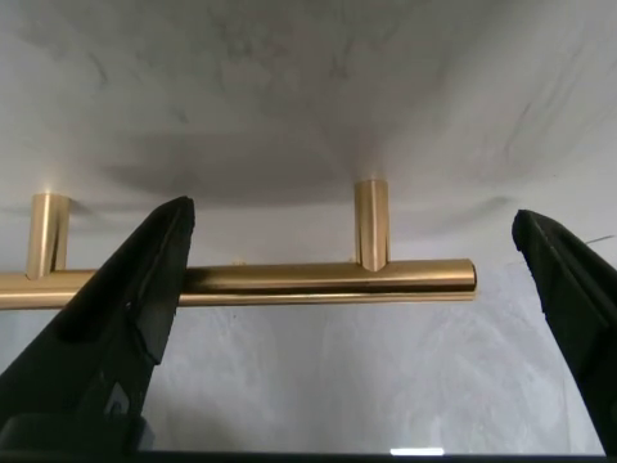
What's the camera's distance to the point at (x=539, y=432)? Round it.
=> It's about 49 cm away.
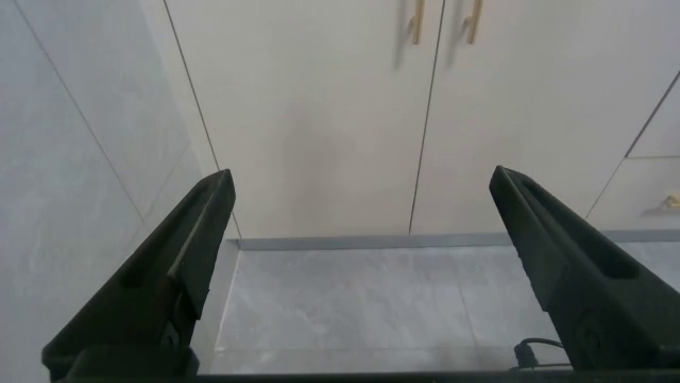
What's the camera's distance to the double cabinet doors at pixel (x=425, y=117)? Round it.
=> It's about 59 cm away.
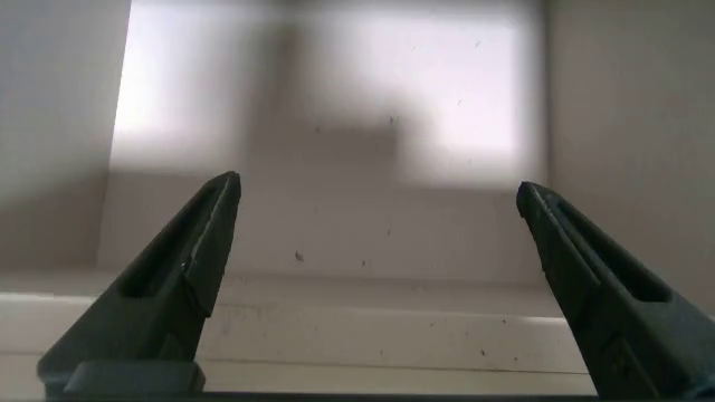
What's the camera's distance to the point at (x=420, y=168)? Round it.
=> It's about 36 cm away.
